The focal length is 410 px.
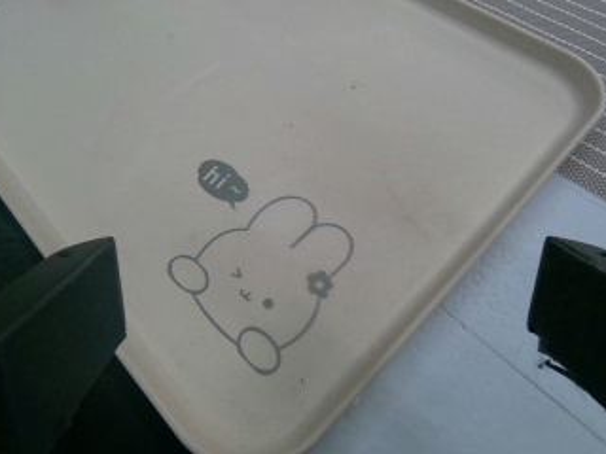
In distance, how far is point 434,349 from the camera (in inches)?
6.68

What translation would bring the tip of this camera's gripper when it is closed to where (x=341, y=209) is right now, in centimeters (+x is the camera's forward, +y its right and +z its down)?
(8.6, 1.4, -1.5)

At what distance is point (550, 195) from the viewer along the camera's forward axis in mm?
202

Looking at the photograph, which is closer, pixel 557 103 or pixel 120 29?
pixel 557 103

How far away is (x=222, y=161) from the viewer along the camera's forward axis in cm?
21.3

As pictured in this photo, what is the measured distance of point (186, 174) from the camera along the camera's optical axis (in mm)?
210

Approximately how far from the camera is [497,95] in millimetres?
228

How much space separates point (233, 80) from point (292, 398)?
177 millimetres

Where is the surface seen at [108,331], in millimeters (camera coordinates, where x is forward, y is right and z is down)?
(83, -40, 22)

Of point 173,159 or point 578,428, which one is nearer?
point 578,428

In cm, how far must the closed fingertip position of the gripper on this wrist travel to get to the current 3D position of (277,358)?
7.3

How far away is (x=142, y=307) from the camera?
0.583ft

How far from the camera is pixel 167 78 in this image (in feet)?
0.80

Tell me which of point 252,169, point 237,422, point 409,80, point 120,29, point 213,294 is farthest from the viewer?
point 120,29

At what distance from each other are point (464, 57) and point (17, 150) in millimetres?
259

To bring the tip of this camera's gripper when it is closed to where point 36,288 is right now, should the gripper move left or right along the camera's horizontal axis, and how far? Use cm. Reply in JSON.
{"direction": "left", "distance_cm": 4.8}

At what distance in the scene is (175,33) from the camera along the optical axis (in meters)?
0.26

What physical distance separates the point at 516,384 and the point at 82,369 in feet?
0.51

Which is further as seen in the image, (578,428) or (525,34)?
(525,34)

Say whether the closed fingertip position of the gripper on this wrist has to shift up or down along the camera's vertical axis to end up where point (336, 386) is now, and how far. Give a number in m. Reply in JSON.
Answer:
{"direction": "down", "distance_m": 0.056}

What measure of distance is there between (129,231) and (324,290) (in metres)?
0.10

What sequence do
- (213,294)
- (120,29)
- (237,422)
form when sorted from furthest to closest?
(120,29), (213,294), (237,422)

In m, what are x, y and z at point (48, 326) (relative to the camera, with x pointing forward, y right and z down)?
(0.063, -0.040, 0.016)

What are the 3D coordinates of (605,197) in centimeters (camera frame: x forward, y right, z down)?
(20.1, 14.4, -1.4)

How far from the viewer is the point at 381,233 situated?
0.629 feet

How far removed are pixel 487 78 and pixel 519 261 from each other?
0.11 metres

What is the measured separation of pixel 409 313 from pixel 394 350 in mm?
22
